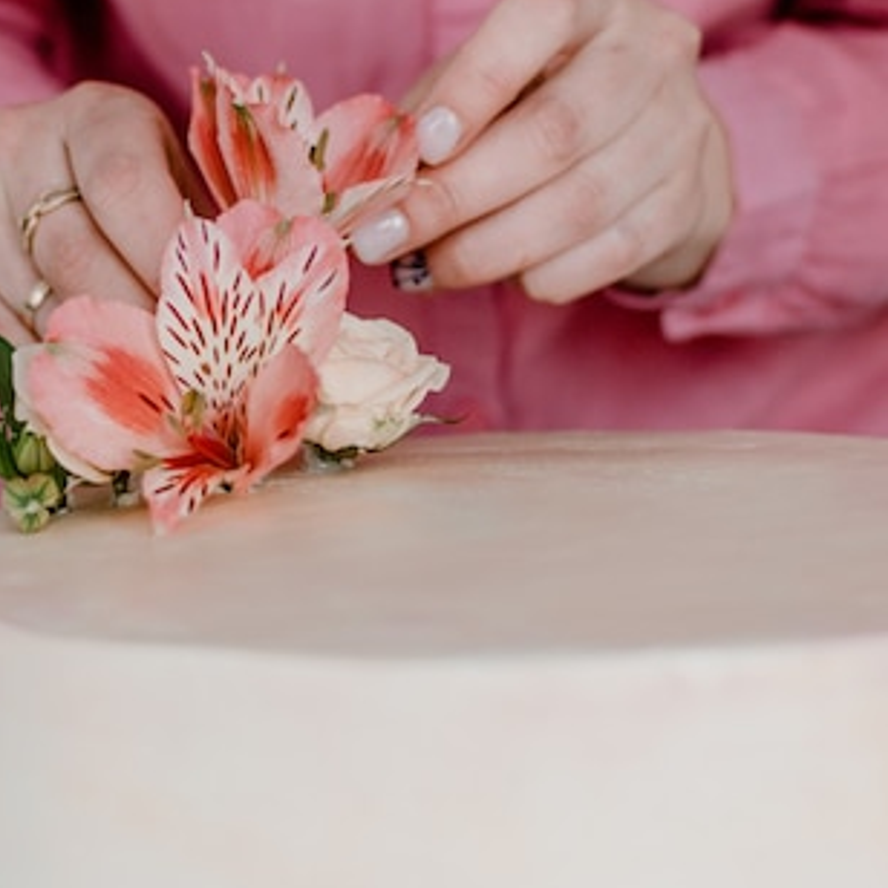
Q1. How far should the jaws open to grab the pink striped petal at pixel column 209, row 312, in millimetres? Number only.
A1. 21

Q2. How much length does the pink alstroemeria flower at pixel column 194, row 361 have, in millimetres? Number only.
A2. 73

